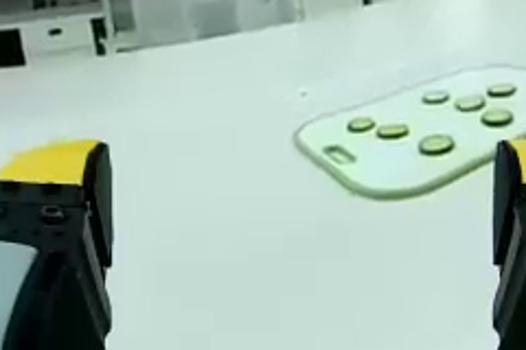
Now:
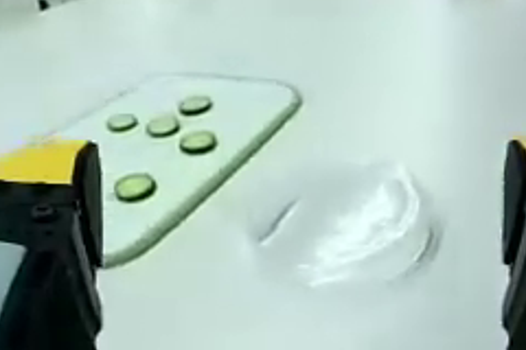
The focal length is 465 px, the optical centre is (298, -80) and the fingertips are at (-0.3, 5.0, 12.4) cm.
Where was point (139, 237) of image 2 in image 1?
[433, 178]
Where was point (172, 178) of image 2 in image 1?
[469, 141]
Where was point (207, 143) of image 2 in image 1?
[504, 118]
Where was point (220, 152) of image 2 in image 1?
[514, 126]
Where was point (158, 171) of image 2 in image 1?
[459, 135]
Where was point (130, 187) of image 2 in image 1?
[433, 144]
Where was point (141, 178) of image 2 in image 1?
[443, 138]
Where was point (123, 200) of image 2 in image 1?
[425, 153]
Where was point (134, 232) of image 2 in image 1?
[430, 175]
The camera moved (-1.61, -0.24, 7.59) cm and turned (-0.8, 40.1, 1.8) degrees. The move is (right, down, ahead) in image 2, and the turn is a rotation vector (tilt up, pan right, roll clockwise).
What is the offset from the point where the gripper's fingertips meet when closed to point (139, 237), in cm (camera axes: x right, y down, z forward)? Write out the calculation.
Match in image 1: (433, 178)
Lens distortion: too large to triangulate
Estimated depth: about 22.4 cm
Right of the camera: about -9.8 cm
Down from the camera: about 19.5 cm
From the fingertips = (right, down, depth) - fingertips = (-9.8, 19.5, 22.4) - (-0.3, 5.0, 12.4) = (-9.5, 14.5, 10.0) cm
Between the fingers? no
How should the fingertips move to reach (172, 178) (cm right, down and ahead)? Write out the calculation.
Match in image 1: (469, 141)
Lens distortion: too large to triangulate
Estimated depth: about 29.3 cm
Right of the camera: about -9.3 cm
Down from the camera: about 18.8 cm
From the fingertips = (right, down, depth) - fingertips = (-9.3, 18.8, 29.3) - (-0.3, 5.0, 12.4) = (-9.0, 13.8, 16.9) cm
Between the fingers? no
